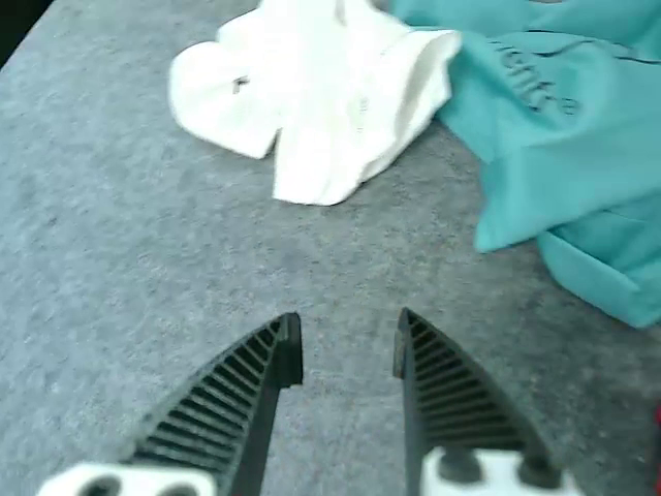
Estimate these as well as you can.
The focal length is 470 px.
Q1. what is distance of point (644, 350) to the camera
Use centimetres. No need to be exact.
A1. 25 cm

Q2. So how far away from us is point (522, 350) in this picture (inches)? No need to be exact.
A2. 10 in

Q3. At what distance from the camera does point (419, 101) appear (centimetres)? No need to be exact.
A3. 28 cm

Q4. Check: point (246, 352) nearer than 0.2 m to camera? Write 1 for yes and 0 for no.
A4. 1

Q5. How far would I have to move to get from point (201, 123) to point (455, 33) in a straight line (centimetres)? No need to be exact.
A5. 18 cm

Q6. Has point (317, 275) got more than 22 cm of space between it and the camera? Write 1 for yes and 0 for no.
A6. 1

